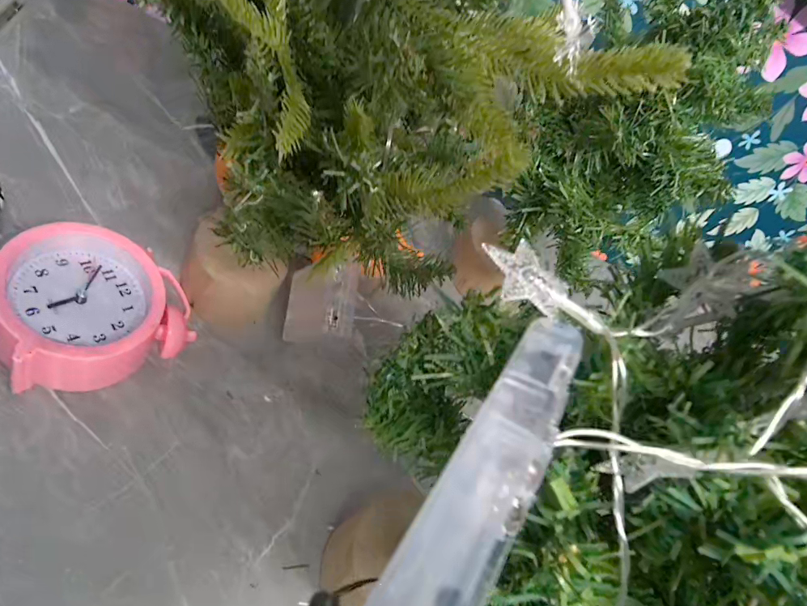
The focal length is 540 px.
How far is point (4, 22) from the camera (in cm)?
50.8
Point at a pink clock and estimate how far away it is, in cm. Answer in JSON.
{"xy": [70, 290], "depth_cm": 36.9}
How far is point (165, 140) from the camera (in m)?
0.53
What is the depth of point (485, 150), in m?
0.25
